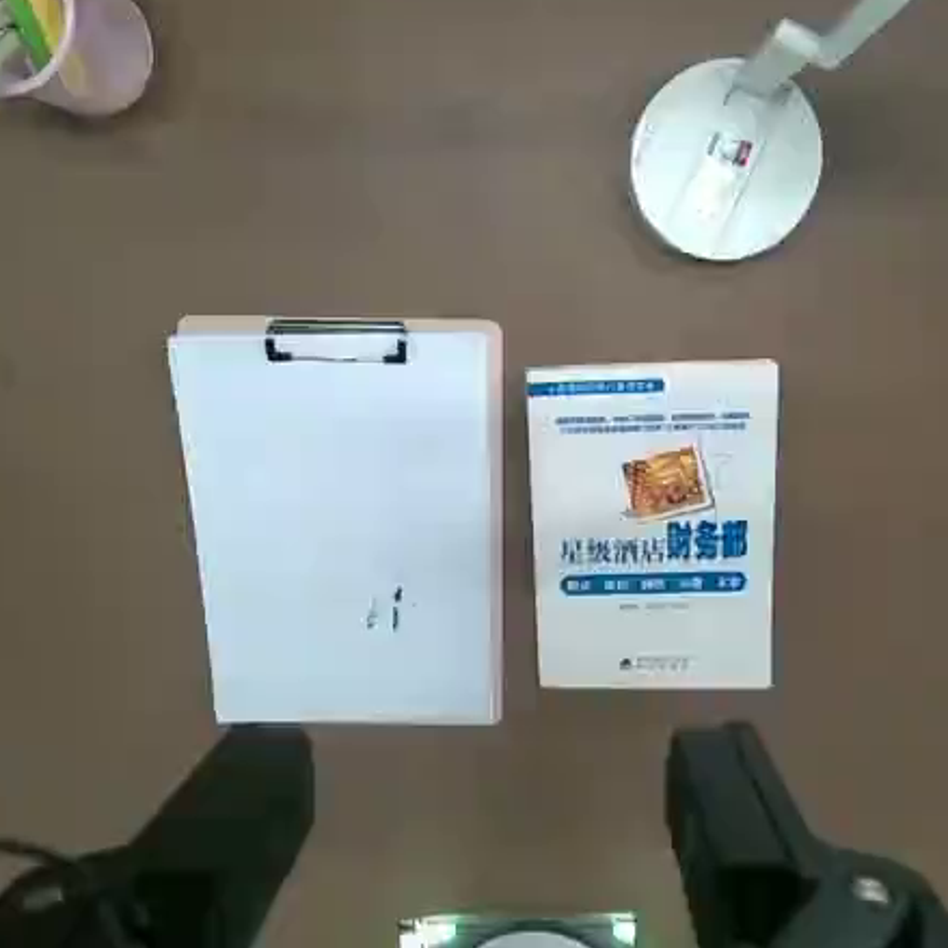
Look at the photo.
The clipboard @ (342, 441) measures 8.8 inches across.
Width-wise, the book @ (651, 456) comes in at 6.6 inches.
The depth of the small white foldable desk lamp @ (726, 139) is 20.0 inches.
